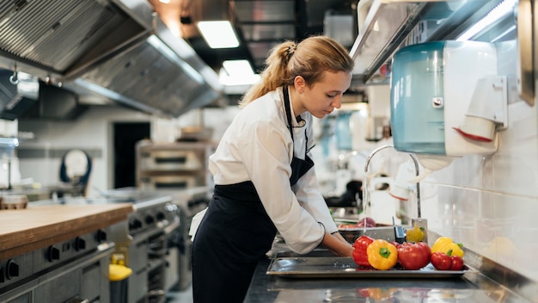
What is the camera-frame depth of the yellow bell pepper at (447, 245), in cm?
171.6
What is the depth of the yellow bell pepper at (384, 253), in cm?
165.8
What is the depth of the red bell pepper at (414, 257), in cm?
165.9
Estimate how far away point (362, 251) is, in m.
1.709
